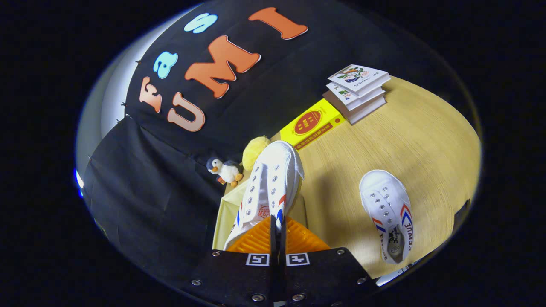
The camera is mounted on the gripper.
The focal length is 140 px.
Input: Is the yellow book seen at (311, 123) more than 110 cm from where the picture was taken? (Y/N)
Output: N
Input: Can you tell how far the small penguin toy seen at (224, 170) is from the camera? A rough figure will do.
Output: Approx. 71 cm
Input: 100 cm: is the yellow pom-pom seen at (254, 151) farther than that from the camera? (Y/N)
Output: N
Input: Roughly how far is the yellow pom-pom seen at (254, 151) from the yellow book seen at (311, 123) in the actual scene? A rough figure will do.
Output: Approx. 25 cm
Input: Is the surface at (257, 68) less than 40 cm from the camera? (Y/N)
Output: N
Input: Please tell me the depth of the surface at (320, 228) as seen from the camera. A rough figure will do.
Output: Approx. 27 cm
